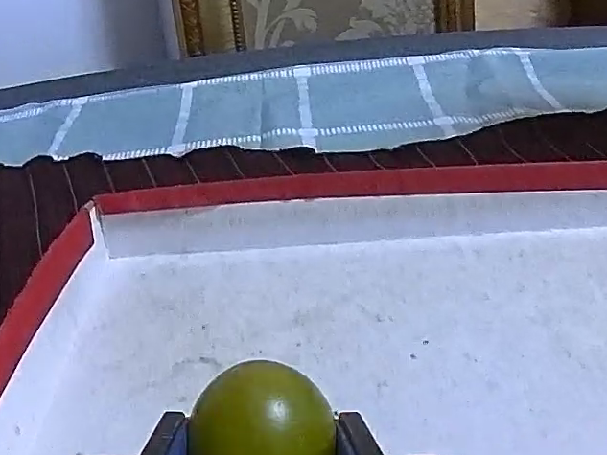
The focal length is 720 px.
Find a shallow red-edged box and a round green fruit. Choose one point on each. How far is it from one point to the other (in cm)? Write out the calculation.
Shallow red-edged box: at (19, 302), depth ≈ 27.1 cm
Round green fruit: at (264, 438), depth ≈ 13.5 cm
Difference across the image ≈ 9.6 cm
Depth difference = 27.1 - 13.5 = 13.6 cm
Straight-line distance = sqrt(difference across the image^2 + depth difference^2) = sqrt(9.6^2 + 13.6^2) = 16.6 cm
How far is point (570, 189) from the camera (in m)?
0.322
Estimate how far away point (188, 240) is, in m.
0.344
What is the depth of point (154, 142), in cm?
49.6
